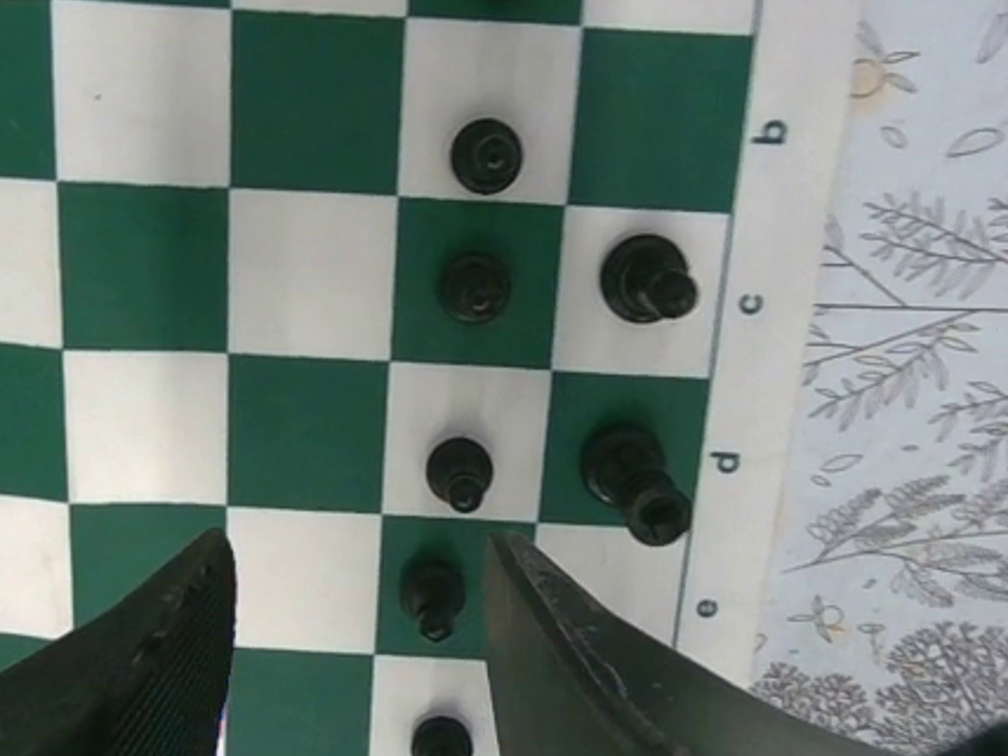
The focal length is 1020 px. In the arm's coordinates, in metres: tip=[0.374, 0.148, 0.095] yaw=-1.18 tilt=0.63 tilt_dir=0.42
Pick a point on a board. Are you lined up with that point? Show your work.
Board: at (60, 111)
Going straight down, the gripper lands at: (372, 416)
Offset right in the picture ≈ -0.067 m
Offset up in the picture ≈ 0.069 m
Picture right, in the arm's axes = (cos(yaw), sin(yaw)) = (cos(-1.18), sin(-1.18)) = (0.381, -0.925)
Picture up, in the arm's axes = (-sin(yaw), cos(yaw)) = (0.925, 0.381)
Move = offset right × picture right + offset up × picture up = -0.067 × (0.381, -0.925) + 0.069 × (0.925, 0.381) = (0.038, 0.088) m
Goal = tip + move = (0.374, 0.148) + (0.038, 0.088) = (0.412, 0.236) m
Length of the move = √(0.038² + 0.088²) = 0.096 m
Lined up (within 0.02 m)? 0.096 ≥ 0.02, so no
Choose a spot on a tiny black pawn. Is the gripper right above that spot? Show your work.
Tiny black pawn: at (441, 743)
Going straight down, the gripper lands at: (372, 416)
Offset right in the picture ≈ 0.017 m
Offset up in the picture ≈ -0.084 m
Picture right, in the arm's axes = (cos(yaw), sin(yaw)) = (cos(-1.18), sin(-1.18)) = (0.381, -0.925)
Picture up, in the arm's axes = (-sin(yaw), cos(yaw)) = (0.925, 0.381)
Move = offset right × picture right + offset up × picture up = 0.017 × (0.381, -0.925) + (-0.084) × (0.925, 0.381) = (-0.071, -0.048) m
Goal = tip + move = (0.374, 0.148) + (-0.071, -0.048) = (0.303, 0.100) m
Length of the move = √((-0.071)² + (-0.048)²) = 0.086 m
Lined up (within 0.02 m)? 0.086 ≥ 0.02, so no
